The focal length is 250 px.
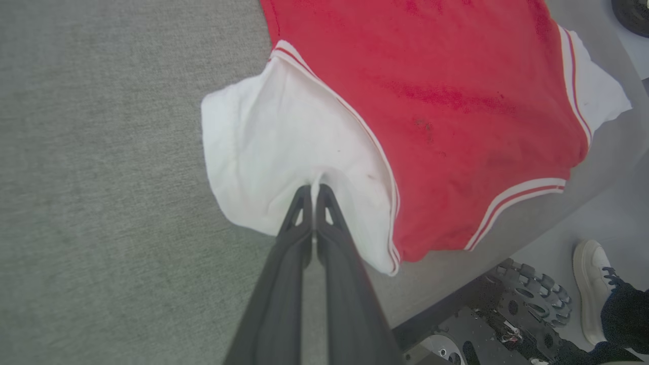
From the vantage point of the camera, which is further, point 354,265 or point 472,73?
point 472,73

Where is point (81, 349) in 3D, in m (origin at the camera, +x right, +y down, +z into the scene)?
(-0.116, 0.084, 0.111)

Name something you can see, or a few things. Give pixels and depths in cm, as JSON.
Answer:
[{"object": "wheel", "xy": [528, 299], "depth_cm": 43.3}]

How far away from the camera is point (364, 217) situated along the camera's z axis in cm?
15.1

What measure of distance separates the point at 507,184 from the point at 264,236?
0.21 metres

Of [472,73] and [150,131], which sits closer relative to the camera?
[150,131]

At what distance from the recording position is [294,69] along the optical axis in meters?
0.15

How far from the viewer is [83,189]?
0.12m

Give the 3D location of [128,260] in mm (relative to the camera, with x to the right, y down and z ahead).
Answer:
(-98, 43, 122)

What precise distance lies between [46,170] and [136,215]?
0.05 metres

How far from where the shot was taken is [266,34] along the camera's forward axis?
16.6 centimetres

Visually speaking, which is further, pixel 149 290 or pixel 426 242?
pixel 426 242

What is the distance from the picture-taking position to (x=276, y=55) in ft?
0.49

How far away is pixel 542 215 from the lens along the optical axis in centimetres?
24.5

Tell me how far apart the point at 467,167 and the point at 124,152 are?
234mm

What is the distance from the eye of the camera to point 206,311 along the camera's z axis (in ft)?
0.43

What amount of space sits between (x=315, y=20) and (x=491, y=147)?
0.18 meters

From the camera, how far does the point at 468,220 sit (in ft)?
0.63
